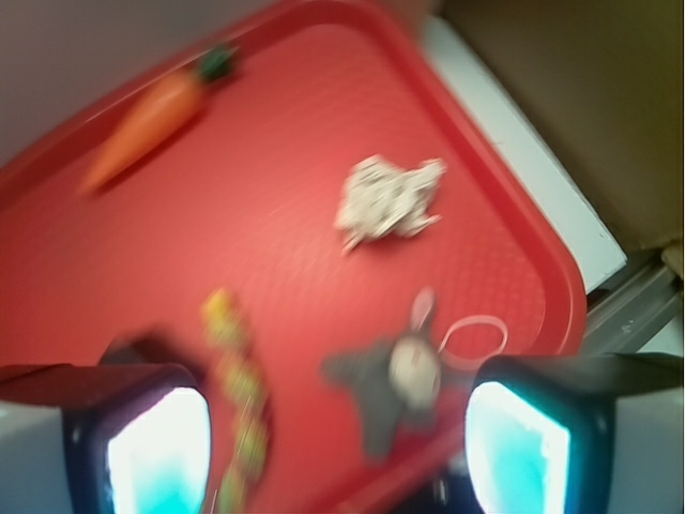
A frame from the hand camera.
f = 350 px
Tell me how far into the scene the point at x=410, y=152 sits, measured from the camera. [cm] 23.3 centimeters
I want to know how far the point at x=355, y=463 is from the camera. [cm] 20.1 centimeters
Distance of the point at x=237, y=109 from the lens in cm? 23.9 centimeters
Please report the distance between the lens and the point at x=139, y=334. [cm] 21.7 centimeters
